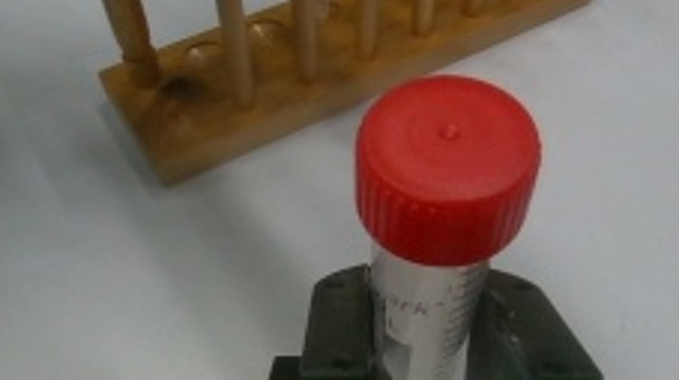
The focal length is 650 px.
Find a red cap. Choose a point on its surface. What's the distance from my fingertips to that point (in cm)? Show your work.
Where the fingertips would meet: pixel (409, 328), depth ~ 11.2 cm
Red cap: pixel (450, 136), depth ~ 5.9 cm
Ahead = object depth - fingertip depth = 5.9 - 11.2 = -5.3 cm
Right of the fingertips ~ 0.0 cm
Down from the fingertips ~ -2.1 cm
Distance = sqrt(ahead**2 + right**2 + down**2) = sqrt((-5.3)**2 + 0.0**2 + (-2.1)**2) = 5.7 cm
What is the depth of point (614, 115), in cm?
29.0
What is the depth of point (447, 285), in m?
0.078
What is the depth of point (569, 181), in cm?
26.9
